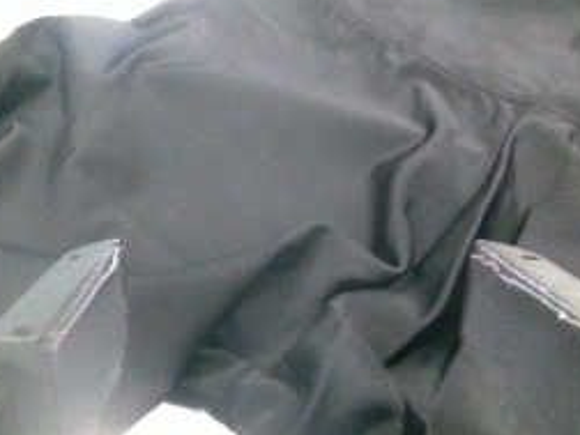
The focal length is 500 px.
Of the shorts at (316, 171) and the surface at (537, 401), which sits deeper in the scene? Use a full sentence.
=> Given the shorts at (316, 171) and the surface at (537, 401), the farther one from the lens is the shorts at (316, 171).
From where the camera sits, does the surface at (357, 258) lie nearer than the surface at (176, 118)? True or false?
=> true
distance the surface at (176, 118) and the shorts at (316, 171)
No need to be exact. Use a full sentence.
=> In the real scene, the surface at (176, 118) and the shorts at (316, 171) are separated by 62 mm, point to point.
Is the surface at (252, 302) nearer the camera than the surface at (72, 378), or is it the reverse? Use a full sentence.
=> Comparing the surface at (252, 302) and the surface at (72, 378), the smaller distance from the camera belongs to the surface at (72, 378).
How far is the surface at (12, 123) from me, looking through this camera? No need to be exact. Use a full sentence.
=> The camera sees the surface at (12, 123) at a depth of 193 mm.
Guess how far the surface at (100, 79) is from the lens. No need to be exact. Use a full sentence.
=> By my estimate, the surface at (100, 79) is 217 mm from the camera.
